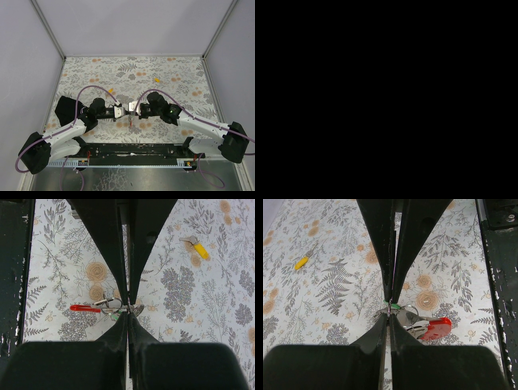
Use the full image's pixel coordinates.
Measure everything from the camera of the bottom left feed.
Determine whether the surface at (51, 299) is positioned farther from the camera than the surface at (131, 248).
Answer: yes
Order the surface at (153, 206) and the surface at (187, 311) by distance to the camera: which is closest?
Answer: surface at (153, 206)
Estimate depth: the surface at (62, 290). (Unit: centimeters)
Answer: 27.2
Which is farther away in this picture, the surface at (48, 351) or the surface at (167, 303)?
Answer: surface at (167, 303)
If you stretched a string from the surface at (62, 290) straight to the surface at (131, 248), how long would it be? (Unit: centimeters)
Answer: 20.6
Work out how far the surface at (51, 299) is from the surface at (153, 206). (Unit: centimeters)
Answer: 24.3
